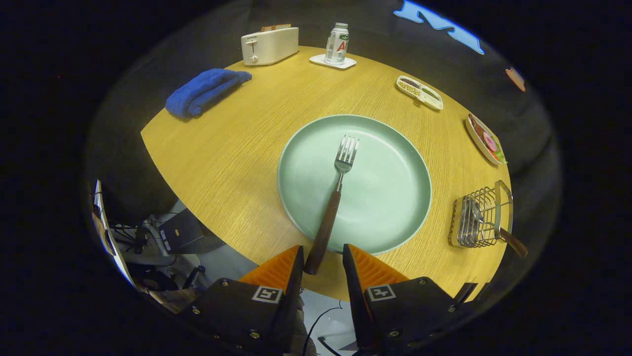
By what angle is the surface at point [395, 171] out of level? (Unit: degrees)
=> 5°
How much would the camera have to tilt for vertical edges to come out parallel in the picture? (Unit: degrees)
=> 67°
